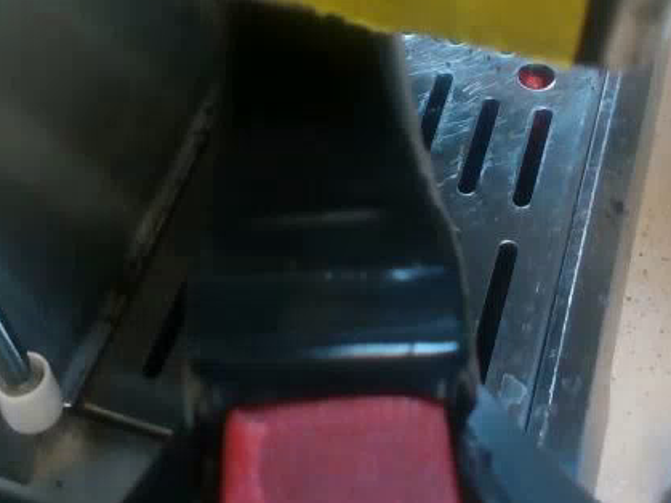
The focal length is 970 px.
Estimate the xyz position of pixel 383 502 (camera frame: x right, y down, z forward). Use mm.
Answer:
(4, 23, 90)

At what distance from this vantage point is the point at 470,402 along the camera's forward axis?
102 mm

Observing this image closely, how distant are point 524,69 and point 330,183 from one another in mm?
213

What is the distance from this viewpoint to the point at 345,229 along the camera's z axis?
10.0 cm

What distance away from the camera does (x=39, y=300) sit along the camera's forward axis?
0.743 ft

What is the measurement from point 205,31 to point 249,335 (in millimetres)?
205

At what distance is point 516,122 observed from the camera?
29.2cm

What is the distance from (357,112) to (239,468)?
0.042 metres

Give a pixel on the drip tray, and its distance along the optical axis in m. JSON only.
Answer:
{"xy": [566, 221], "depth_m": 0.273}

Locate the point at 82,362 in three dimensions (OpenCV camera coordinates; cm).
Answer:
(-6.6, 2.9, 25.1)

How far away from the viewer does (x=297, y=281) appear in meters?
0.097

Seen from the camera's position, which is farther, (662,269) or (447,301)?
(662,269)

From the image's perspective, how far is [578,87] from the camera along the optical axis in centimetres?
29.8

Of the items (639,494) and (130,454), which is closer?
(130,454)

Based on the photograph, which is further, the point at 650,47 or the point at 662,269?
the point at 662,269

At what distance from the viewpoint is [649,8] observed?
0.071m

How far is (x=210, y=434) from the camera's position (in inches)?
3.80

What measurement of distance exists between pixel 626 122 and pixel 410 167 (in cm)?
20.5
